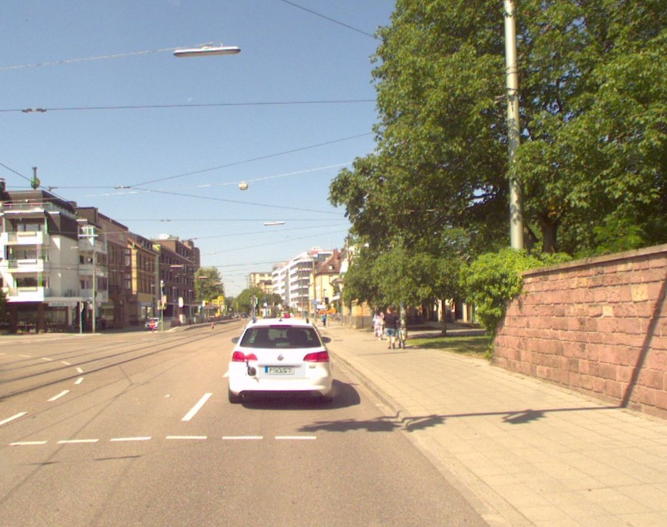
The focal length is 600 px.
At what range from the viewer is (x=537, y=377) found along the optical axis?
1137cm

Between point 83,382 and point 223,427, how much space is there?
24.7ft

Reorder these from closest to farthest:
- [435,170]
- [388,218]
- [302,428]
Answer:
[302,428]
[435,170]
[388,218]

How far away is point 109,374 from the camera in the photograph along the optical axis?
15.6 m

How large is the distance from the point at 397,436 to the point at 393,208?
1289cm

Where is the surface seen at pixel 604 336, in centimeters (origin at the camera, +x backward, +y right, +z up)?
(-909, 389, -107)

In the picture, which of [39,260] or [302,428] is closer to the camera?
[302,428]

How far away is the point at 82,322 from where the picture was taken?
193 feet

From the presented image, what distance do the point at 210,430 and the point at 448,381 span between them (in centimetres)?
546

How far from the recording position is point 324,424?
7888 millimetres

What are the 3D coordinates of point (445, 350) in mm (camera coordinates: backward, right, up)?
(-19265, 3432, -2758)

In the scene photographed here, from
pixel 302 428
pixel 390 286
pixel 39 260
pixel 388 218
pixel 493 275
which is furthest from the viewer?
pixel 39 260

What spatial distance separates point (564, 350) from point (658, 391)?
256 centimetres

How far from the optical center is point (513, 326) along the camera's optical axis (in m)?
12.6

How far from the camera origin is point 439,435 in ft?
23.5

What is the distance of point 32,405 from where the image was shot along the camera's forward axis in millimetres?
10095

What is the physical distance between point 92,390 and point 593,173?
11.3 meters

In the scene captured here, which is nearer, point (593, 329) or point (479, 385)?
point (593, 329)

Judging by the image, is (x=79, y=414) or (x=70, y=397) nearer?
(x=79, y=414)

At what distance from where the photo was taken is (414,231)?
1953 centimetres

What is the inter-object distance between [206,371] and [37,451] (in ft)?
30.0

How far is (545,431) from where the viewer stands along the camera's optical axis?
23.4ft

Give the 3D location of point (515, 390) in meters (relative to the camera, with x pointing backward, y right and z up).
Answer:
(-9.83, 2.86, -2.03)
